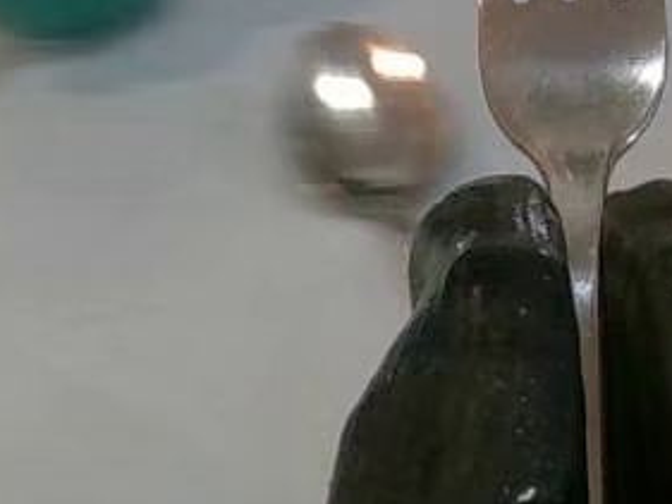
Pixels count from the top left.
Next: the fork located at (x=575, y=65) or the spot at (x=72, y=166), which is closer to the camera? the fork located at (x=575, y=65)
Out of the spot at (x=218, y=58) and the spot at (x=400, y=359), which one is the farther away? the spot at (x=218, y=58)
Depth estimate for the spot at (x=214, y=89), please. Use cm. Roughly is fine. 29 cm
